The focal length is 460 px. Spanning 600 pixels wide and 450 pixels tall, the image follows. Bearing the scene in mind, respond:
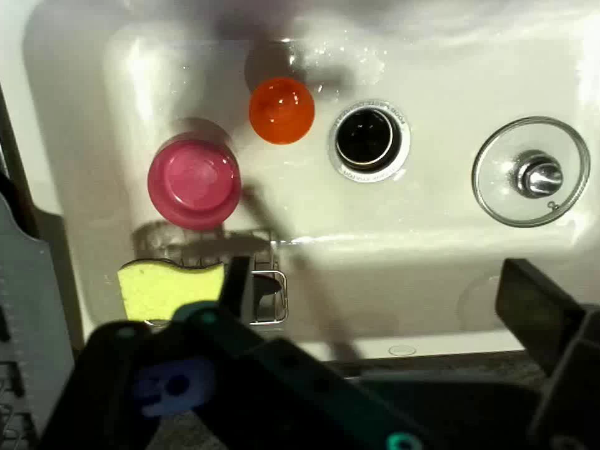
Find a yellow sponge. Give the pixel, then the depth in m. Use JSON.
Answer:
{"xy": [168, 291], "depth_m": 0.500}

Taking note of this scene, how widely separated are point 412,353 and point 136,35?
1.632ft

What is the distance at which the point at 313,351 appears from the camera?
50.9 cm

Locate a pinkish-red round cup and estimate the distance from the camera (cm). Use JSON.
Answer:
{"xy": [194, 183], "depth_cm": 63.1}

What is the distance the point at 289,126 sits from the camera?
52.9cm

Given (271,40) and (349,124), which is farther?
(349,124)

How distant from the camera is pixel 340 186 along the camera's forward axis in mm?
650

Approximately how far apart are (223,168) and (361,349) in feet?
0.991

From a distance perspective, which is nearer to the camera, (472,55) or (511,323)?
(511,323)

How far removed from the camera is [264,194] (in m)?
0.648

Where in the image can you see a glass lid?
[530, 172]

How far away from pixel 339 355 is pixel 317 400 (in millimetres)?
442

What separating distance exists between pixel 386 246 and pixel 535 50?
0.318m

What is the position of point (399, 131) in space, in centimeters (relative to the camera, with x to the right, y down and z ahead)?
(13.5, -12.7, 62.9)

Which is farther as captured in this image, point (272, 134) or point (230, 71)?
point (230, 71)

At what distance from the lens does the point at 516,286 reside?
0.149 m

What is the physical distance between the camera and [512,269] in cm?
15.3

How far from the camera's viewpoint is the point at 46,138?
1.454ft

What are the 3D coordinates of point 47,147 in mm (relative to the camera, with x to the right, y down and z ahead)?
(-248, -76, 443)

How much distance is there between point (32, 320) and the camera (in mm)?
421
